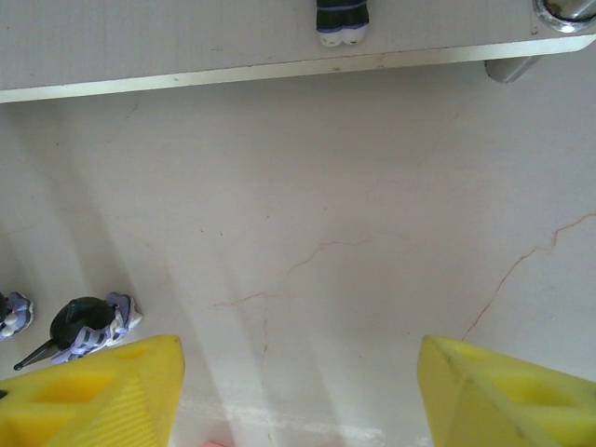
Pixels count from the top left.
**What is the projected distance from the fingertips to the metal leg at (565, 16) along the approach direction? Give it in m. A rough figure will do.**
0.11 metres

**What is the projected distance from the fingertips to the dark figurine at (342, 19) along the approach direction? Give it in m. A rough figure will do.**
0.11 metres

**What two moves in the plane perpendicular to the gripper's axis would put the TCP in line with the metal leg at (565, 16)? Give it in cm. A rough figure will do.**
Right by 11 centimetres; up by 8 centimetres

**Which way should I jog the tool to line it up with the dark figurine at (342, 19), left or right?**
Right

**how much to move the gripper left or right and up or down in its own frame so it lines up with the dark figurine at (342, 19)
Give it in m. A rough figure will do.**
Right by 0.02 metres; up by 0.08 metres

